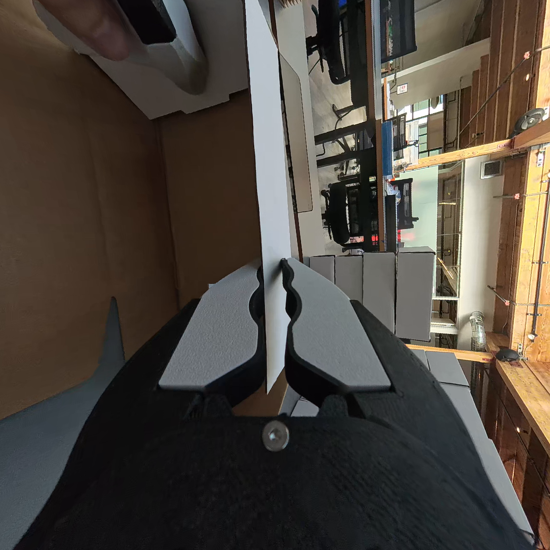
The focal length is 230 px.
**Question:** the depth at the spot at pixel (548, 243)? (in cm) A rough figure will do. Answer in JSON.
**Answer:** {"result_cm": 468}

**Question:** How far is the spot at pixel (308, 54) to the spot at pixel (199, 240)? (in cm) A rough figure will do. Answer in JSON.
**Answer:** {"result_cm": 259}

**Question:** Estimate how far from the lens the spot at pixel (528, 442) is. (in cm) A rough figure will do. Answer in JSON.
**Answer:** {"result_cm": 455}

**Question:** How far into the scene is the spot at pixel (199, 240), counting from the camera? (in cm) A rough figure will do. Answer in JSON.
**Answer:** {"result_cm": 18}

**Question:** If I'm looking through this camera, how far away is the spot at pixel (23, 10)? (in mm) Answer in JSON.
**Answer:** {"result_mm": 116}

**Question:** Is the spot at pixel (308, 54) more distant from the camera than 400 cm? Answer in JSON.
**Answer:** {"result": false}

